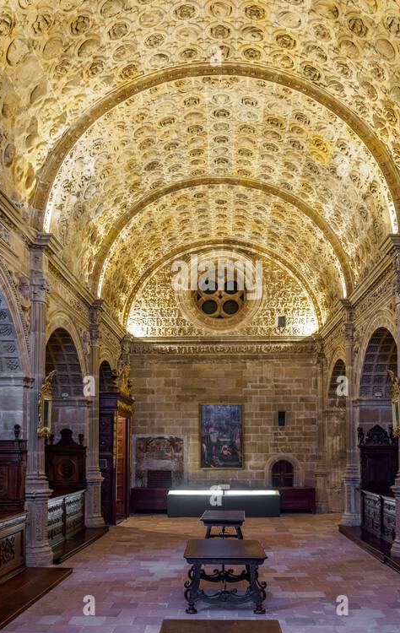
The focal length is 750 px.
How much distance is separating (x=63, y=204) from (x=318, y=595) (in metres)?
9.26

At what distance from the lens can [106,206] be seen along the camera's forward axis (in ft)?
61.7

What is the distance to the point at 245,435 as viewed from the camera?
82.2ft

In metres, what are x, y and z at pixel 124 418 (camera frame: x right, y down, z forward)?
(-2.17, 2.93, 21.71)

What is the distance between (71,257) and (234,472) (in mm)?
10960

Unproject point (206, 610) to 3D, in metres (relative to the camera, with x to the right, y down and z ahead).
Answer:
(0.08, 3.68, 9.41)

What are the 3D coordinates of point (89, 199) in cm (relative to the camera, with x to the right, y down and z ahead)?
(-253, -269, 1737)

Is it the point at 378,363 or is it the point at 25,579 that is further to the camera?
the point at 378,363

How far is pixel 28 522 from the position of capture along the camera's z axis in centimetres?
1257

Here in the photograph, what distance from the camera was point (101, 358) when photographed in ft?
65.4

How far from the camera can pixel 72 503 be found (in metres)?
16.0

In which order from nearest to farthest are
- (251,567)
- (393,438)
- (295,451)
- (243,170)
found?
(251,567)
(393,438)
(243,170)
(295,451)

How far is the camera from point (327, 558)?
13.6 metres

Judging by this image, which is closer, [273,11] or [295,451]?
[273,11]

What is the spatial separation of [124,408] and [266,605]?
1213cm

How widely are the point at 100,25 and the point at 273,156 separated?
23.8 feet

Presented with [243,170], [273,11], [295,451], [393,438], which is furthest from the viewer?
[295,451]

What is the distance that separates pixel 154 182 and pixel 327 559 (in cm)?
1092

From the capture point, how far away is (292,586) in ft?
35.7

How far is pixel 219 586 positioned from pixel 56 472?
23.5 feet

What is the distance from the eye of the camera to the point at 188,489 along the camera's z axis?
2383 centimetres

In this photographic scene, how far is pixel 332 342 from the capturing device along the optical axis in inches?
883

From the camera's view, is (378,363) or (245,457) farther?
(245,457)
